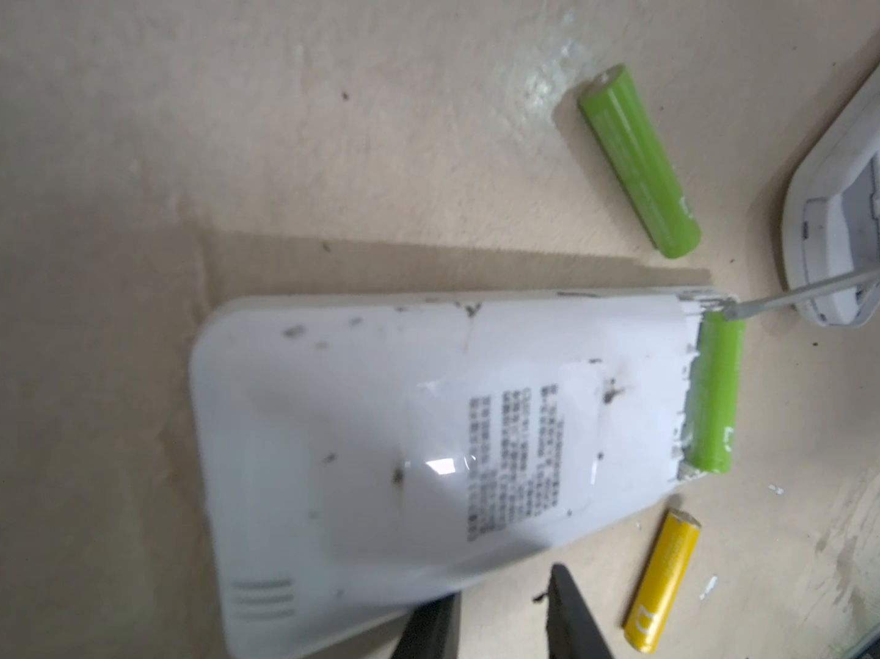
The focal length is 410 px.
Assuming grippers parked at each side edge of the image and the closer one picks things up, will the left gripper pick up the green battery seen at (611,108)?
no
If this photo were turned upside down, which would then appear higher in it: the green battery seen at (611,108) or the yellow battery seen at (680,527)?
the yellow battery
Which way, left or right, should you tell someone standing in front of the camera and facing it to turn so the green battery seen at (611,108) is straight ahead?
left
